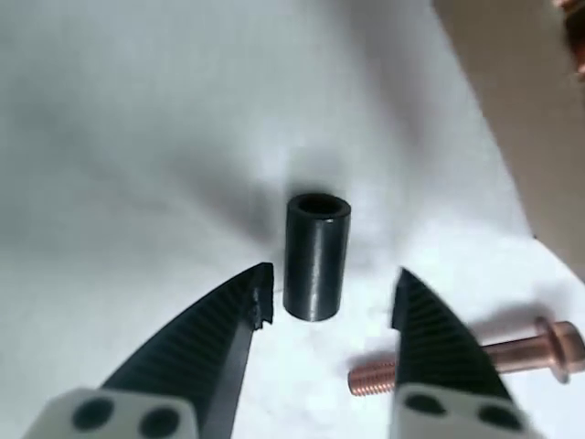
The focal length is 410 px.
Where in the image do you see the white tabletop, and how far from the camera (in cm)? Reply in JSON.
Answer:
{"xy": [138, 137], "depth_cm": 12.2}

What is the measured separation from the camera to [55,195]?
0.13 m

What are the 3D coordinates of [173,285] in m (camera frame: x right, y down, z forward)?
(-0.045, 0.023, 0.147)

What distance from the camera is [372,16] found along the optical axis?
0.11 meters

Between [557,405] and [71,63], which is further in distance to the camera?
[557,405]

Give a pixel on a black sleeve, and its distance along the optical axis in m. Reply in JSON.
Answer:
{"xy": [317, 257], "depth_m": 0.121}

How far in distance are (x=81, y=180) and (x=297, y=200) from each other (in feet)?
0.22

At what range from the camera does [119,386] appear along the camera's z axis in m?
0.09

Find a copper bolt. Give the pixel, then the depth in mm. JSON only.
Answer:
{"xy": [519, 354], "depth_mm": 141}

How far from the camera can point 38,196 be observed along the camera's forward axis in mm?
134

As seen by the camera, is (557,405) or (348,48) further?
(557,405)

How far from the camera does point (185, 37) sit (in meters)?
0.11

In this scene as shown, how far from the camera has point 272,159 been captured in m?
0.12

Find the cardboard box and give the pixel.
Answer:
(512, 110)

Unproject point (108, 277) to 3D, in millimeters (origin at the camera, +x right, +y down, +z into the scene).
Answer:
(-68, 20, 147)

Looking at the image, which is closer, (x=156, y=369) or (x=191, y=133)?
(x=156, y=369)

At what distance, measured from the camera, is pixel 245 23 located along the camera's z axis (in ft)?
0.35

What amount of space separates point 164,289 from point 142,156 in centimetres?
4.9

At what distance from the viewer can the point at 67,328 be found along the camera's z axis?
15.9 centimetres
